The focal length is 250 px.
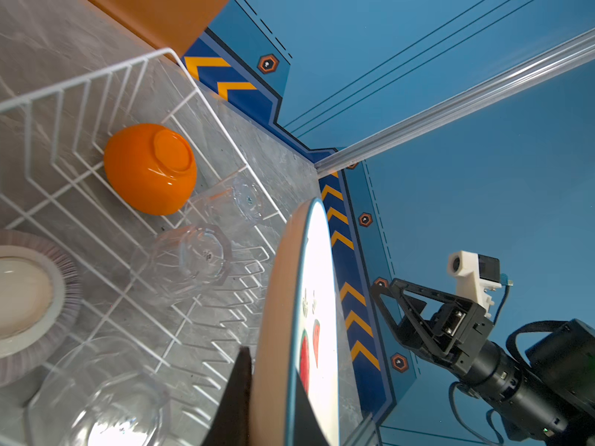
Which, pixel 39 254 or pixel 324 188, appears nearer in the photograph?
pixel 39 254

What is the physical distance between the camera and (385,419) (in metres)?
0.74

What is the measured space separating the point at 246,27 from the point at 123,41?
207 millimetres

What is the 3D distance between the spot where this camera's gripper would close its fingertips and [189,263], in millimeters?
167

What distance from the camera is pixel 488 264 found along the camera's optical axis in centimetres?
35.7

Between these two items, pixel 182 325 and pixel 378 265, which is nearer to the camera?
pixel 182 325

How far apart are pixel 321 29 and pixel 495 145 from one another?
21.07 inches

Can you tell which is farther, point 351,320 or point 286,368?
point 351,320

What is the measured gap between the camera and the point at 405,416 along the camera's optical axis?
72.0cm

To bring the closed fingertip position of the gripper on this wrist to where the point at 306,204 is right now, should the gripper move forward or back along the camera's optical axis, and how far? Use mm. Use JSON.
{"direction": "forward", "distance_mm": 29}

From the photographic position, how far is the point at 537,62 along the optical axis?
66.3 cm

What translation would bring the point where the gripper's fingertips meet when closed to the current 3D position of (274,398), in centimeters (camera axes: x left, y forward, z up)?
(-0.7, -3.0, 0.8)

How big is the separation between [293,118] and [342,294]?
1.768 feet

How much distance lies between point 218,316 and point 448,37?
685 millimetres

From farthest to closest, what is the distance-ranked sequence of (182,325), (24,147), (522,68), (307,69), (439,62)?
(522,68), (439,62), (307,69), (182,325), (24,147)

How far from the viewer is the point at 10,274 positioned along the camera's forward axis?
142 mm

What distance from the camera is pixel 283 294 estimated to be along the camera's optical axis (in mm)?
82

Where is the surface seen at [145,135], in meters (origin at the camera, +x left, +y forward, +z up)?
(0.172, 0.261, 0.092)

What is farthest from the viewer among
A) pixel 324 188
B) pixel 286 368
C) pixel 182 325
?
pixel 324 188

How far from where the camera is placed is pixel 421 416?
2.306ft

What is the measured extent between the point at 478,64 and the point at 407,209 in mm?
360

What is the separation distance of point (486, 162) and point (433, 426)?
642 millimetres

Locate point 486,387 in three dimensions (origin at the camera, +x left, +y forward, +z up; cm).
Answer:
(-20.7, 31.1, -17.0)

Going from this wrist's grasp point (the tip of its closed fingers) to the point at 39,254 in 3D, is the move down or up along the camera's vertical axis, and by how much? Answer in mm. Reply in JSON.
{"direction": "up", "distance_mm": 27}

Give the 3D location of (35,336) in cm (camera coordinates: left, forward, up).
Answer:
(17.7, 14.8, -7.2)

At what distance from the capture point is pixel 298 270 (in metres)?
0.09

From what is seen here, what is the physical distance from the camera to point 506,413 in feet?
1.02
